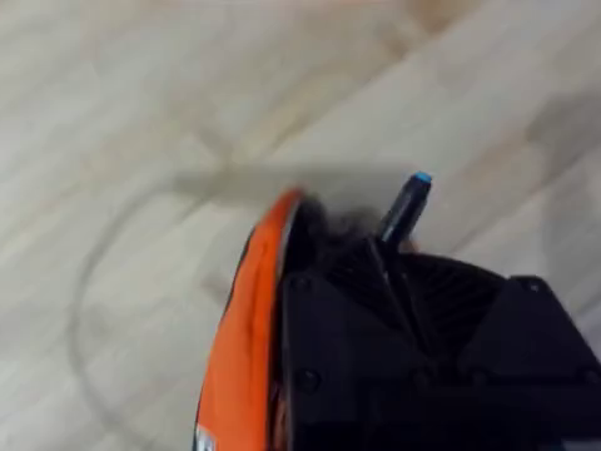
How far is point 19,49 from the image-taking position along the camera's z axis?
1.032 ft

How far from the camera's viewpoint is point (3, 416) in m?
0.292

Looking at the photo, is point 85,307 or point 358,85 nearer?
point 85,307

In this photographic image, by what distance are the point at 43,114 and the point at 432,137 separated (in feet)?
0.915

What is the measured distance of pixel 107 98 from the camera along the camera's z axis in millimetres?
318

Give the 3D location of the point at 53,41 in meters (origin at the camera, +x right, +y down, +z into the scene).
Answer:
(-0.176, -0.131, 0.318)

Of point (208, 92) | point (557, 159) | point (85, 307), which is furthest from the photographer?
point (557, 159)

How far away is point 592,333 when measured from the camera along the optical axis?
34.0 centimetres

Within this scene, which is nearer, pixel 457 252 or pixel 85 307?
pixel 85 307

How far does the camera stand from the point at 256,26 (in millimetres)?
335

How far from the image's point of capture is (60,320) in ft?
0.986

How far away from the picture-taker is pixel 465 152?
342 millimetres

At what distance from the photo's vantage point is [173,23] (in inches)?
12.94

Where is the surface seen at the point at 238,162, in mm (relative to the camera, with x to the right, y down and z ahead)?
(-44, -45, 323)

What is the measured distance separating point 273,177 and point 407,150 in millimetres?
100

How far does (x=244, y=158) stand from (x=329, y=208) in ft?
0.231

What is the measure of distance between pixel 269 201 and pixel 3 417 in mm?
230

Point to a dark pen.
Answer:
(400, 213)
